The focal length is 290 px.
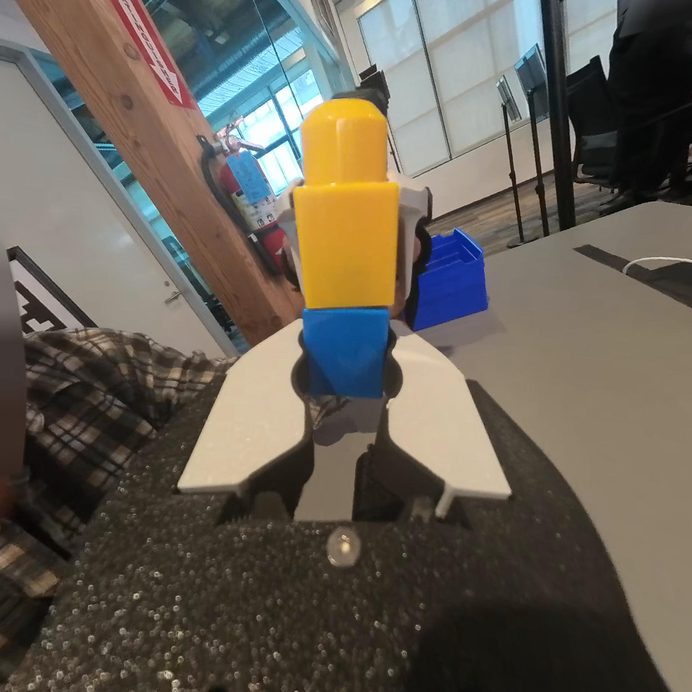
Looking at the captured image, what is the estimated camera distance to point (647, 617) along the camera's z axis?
0.161m

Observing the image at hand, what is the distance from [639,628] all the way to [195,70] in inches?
194.48

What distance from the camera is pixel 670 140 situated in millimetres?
1555

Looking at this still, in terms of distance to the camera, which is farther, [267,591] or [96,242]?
[96,242]

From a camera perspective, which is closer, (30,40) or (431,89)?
(30,40)

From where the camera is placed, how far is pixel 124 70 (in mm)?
613

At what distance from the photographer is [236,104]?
3.954 meters

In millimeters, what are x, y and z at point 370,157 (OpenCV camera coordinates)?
(7, -55, 85)

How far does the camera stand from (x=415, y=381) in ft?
0.301

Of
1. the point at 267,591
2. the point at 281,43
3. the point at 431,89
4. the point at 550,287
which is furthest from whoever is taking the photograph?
the point at 431,89

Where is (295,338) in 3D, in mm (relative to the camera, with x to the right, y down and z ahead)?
(-20, -3, 112)

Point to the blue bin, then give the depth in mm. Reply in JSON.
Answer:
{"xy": [449, 288], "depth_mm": 473}

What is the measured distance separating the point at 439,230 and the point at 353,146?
452.0cm

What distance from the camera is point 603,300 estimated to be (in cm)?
39.0

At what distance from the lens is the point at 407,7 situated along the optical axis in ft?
11.989

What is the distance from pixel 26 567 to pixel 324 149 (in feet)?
1.351

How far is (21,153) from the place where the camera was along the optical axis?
154.7cm

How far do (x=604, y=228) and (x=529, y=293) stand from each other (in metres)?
0.249
